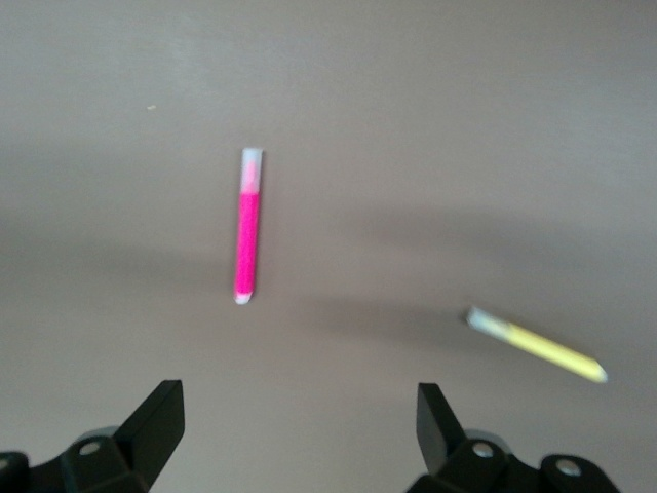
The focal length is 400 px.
depth from camera for the yellow pen
Measure in mm. Digits only.
=> 355
Can you measure pixel (497, 424) to pixel (337, 110), in mm? Digits only.
=> 332
